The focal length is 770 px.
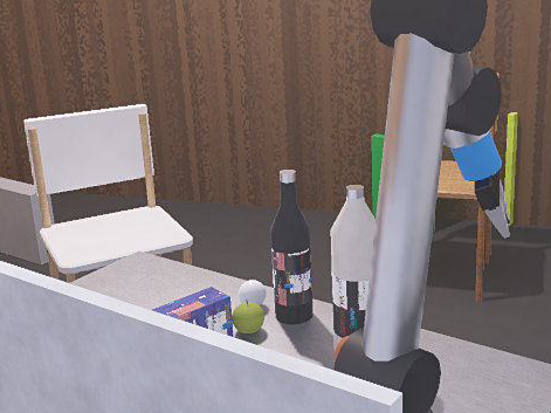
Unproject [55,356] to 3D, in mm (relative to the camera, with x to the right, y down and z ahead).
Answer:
(-242, 165, 875)

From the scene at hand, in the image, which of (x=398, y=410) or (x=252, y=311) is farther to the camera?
(x=252, y=311)

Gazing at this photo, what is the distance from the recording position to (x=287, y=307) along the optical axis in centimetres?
149.9

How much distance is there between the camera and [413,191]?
3.375 feet

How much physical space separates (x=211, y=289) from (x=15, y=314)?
0.60m

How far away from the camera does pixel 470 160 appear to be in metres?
1.23

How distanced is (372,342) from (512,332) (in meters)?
1.87

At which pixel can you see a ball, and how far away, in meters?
(252, 293), 1.554 meters

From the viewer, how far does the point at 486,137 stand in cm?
121.8

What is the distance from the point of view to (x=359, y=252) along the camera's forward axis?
1298mm

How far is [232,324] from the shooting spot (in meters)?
1.46

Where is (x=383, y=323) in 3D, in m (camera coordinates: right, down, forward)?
(0.152, 0.164, 1.074)

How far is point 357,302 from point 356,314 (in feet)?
0.07

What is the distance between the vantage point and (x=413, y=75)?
1.00 m

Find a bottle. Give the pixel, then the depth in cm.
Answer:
(291, 256), 146.1 cm

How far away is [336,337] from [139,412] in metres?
0.63

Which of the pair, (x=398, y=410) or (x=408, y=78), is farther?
(x=408, y=78)

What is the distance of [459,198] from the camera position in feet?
9.56
